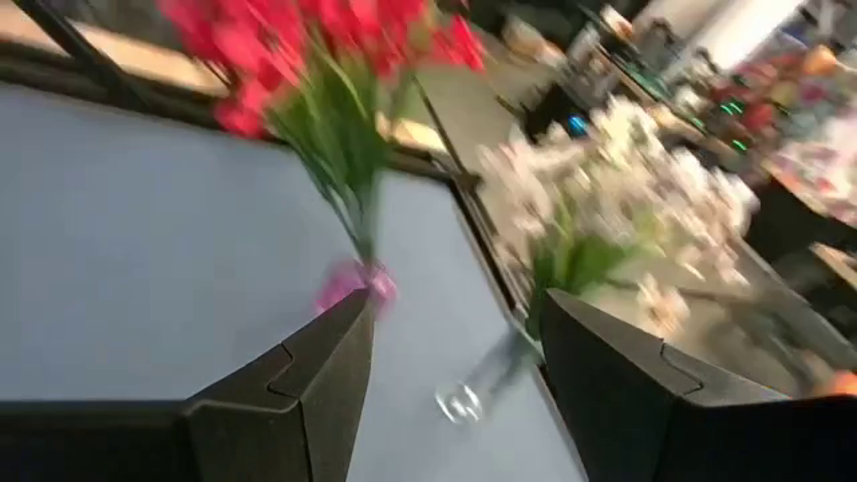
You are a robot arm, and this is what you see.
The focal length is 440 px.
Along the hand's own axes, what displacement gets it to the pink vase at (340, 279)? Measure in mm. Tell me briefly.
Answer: Go 98 mm left, 139 mm down and 301 mm forward.
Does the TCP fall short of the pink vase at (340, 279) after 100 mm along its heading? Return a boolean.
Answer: true
